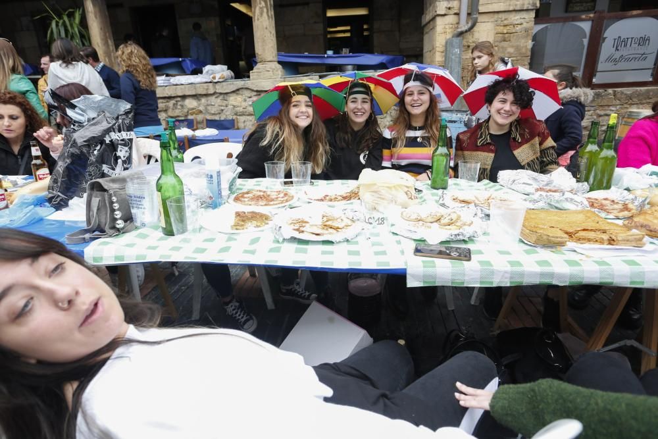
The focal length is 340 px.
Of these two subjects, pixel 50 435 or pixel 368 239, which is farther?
pixel 368 239

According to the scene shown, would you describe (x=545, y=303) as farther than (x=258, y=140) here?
No

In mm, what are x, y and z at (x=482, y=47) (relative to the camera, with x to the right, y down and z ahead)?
(2105, -2353, 4664)

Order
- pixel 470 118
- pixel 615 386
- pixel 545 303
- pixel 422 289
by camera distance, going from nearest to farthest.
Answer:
pixel 615 386 < pixel 545 303 < pixel 422 289 < pixel 470 118

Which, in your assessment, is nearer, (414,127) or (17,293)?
(17,293)

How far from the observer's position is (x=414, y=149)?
3.05 metres

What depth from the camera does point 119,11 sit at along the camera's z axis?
9789 millimetres

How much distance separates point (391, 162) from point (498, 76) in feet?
3.56

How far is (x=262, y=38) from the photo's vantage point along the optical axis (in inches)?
258

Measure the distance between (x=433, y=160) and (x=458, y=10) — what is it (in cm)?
511

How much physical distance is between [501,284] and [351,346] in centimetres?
84

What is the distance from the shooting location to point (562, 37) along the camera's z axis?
6500 mm

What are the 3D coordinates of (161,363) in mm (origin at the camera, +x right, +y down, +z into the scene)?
(-389, 335, 792)

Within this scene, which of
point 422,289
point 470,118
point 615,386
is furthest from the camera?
point 470,118

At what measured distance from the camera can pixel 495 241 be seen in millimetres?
1489

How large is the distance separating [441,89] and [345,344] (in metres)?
2.56

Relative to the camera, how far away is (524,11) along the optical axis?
578cm

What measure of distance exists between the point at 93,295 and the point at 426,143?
276cm

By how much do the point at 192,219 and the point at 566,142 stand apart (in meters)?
4.09

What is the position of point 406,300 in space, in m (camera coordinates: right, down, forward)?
(0.61, 0.64, 2.68)

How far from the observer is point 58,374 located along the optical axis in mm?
779

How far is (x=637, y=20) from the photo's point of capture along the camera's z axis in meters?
6.35

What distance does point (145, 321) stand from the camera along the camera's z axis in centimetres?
108
